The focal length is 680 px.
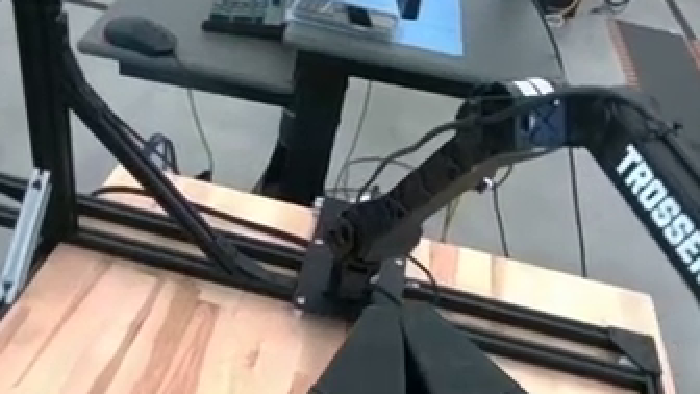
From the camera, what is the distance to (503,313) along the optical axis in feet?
2.78

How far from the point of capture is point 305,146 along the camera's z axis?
3.928 feet

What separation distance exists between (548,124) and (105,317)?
529mm

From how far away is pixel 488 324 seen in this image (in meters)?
0.84

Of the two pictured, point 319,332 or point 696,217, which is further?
point 319,332

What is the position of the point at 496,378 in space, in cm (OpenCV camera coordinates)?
(1.7, 2.1, 7.7)

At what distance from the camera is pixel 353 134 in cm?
275.2

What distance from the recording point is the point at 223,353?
0.74 m

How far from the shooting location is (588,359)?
0.82m

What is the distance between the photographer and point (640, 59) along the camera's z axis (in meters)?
4.00

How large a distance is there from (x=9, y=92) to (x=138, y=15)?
1835 millimetres

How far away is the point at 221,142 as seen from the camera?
8.160ft

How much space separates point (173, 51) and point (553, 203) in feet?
6.18

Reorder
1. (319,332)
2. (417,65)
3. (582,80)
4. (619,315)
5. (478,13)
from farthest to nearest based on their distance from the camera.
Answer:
(582,80), (478,13), (417,65), (619,315), (319,332)

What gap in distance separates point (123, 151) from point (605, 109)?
50.2cm

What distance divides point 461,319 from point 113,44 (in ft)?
2.32

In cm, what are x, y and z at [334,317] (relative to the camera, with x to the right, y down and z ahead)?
(-1.9, 14.7, 81.3)

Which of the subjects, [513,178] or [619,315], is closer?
[619,315]

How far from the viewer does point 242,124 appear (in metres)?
2.62

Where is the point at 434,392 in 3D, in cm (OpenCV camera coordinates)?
(1.0, 2.2, 7.6)

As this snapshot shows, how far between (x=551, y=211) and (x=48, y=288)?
2.14 meters

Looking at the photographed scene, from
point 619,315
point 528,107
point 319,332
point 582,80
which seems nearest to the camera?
point 528,107

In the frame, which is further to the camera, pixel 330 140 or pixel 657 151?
pixel 330 140
